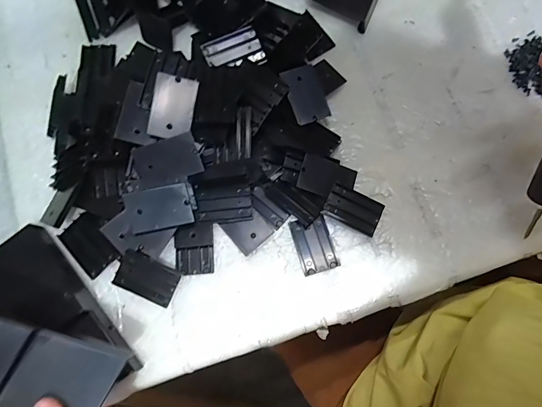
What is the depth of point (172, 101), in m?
0.307
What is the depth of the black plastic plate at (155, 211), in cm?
31.5
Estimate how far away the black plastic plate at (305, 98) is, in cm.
34.5
